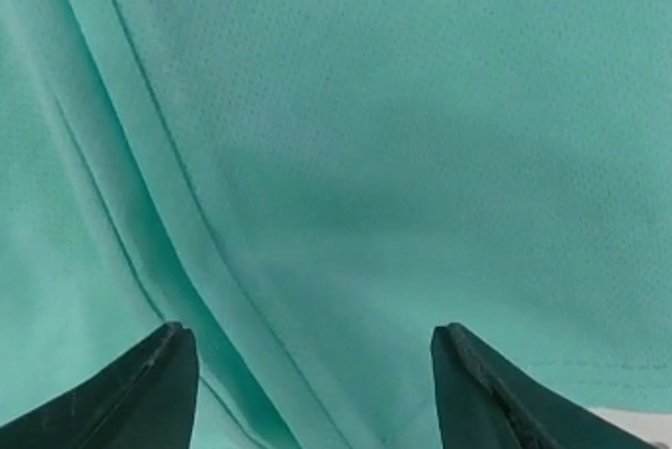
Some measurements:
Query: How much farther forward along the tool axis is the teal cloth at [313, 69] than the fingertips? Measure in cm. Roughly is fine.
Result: 5 cm
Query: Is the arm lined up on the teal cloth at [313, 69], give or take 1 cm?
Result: no
